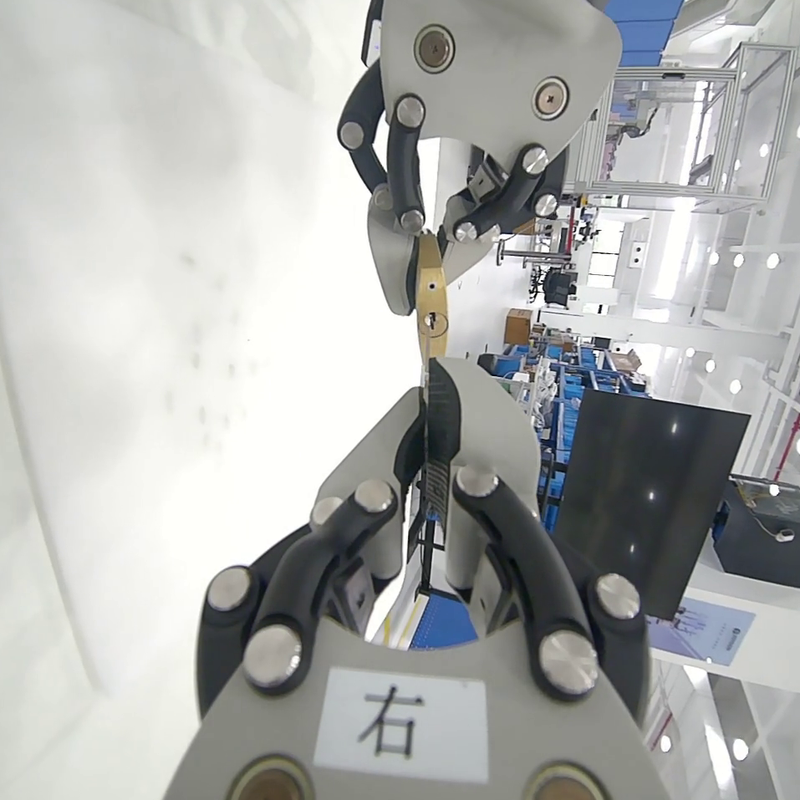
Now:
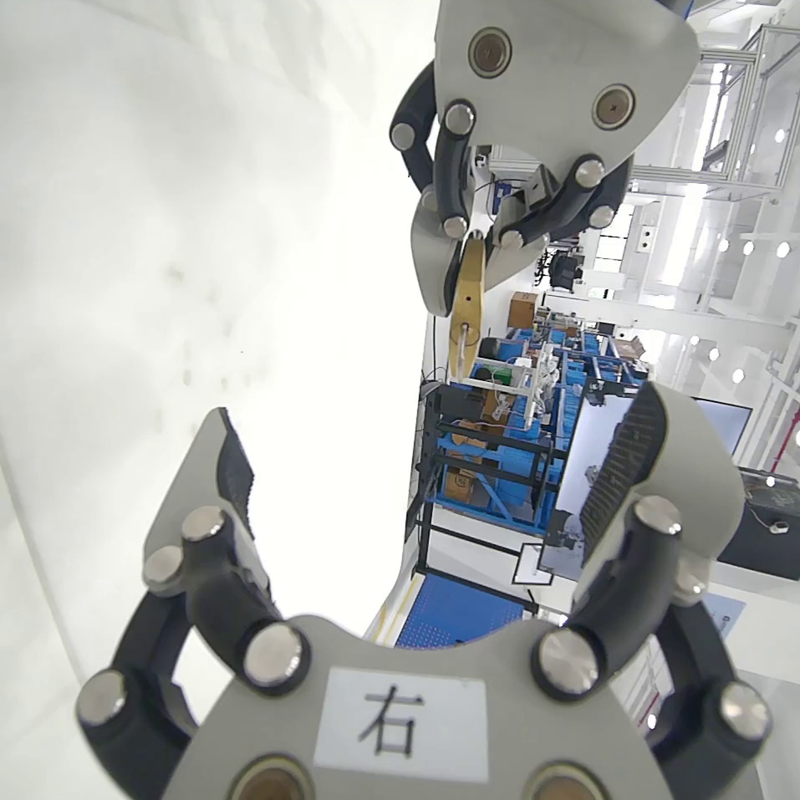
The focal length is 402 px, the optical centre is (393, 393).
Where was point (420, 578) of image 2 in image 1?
[423, 599]
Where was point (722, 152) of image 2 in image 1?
[708, 166]
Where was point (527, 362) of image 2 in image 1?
[524, 377]
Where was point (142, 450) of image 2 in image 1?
[151, 431]
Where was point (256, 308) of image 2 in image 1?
[261, 299]
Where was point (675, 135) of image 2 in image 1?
[661, 152]
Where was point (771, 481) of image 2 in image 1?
[774, 489]
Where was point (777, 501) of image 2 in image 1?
[781, 509]
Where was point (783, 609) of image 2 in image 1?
[793, 619]
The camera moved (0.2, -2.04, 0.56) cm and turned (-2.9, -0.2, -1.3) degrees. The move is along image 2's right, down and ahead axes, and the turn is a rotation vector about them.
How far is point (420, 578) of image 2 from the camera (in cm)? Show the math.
Match in image 1: (423, 599)
Lens distortion: small
Corrected for the turn = (423, 599) rotated by (2.9, 0.2, 1.3) degrees = (419, 575)
Disparity in y = 575 - 578 = -3 px, too small to triangulate
Depth by eye: about 311.9 cm
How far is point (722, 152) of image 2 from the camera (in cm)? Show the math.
Match in image 1: (708, 166)
Lens distortion: too large to triangulate
Depth by eye: about 240.1 cm
